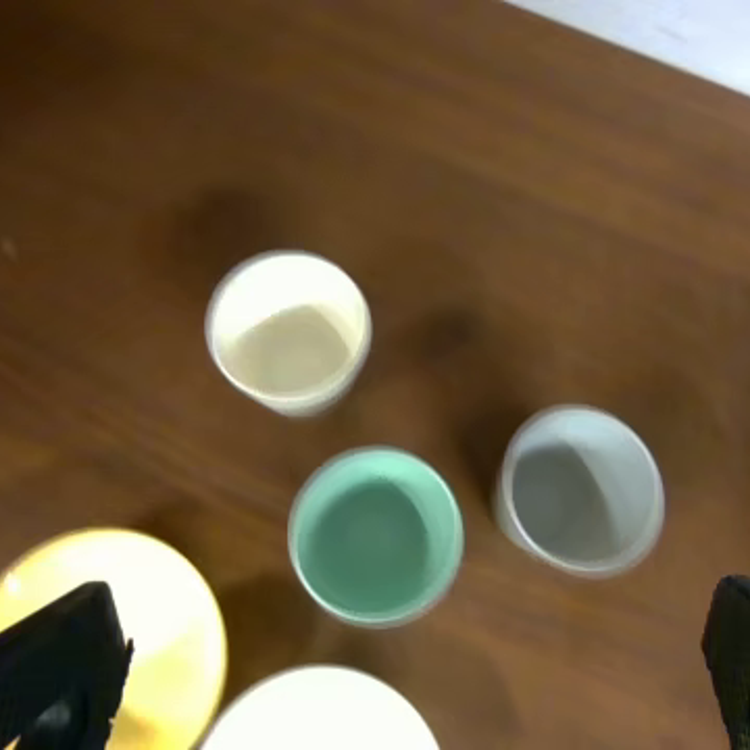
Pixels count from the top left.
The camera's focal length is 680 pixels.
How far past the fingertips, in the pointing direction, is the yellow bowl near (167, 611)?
20.1cm

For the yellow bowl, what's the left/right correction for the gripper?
left 13.8cm

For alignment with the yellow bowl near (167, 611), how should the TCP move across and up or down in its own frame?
left 13.8cm, down 20.3cm

